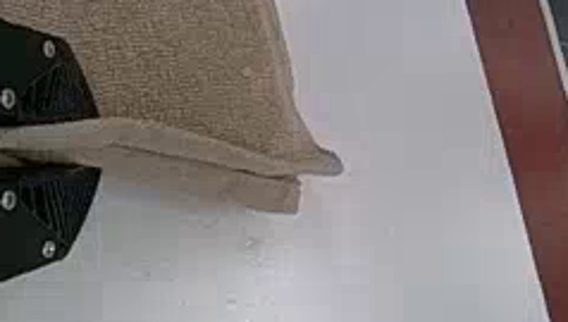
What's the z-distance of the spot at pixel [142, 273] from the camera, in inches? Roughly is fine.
about 8 in
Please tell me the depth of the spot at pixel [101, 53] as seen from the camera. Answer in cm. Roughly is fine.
about 21 cm
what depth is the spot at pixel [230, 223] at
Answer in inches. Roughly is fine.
about 9 in
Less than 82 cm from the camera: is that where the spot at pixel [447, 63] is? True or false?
true
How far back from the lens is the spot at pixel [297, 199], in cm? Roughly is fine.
about 25 cm
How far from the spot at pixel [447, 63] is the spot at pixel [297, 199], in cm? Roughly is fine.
about 20 cm
